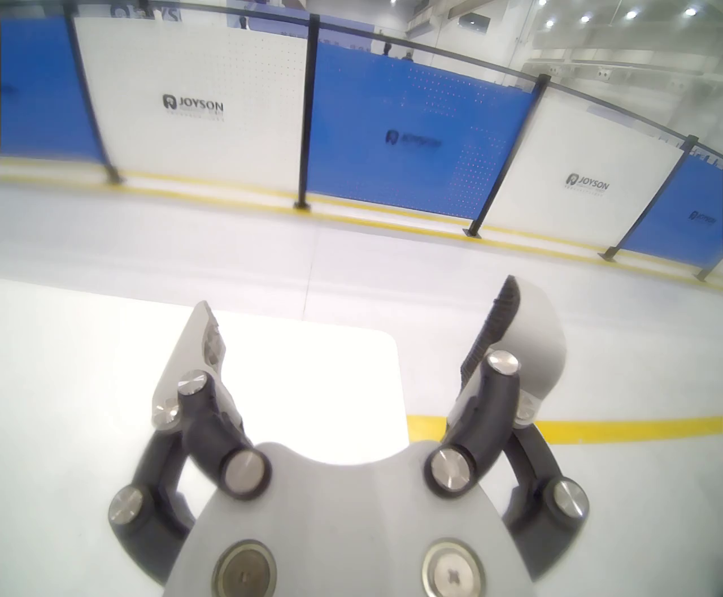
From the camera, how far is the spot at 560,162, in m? The spot at 560,162 sits about 2.041 m away.
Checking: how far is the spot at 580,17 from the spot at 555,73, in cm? Roughly 39.8 cm.
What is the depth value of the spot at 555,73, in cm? 177.0 cm or so.
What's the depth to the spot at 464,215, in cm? Depth: 229.7 cm.
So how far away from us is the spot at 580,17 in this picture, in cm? The spot at 580,17 sits about 163.2 cm away.
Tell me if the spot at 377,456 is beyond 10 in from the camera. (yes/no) Yes
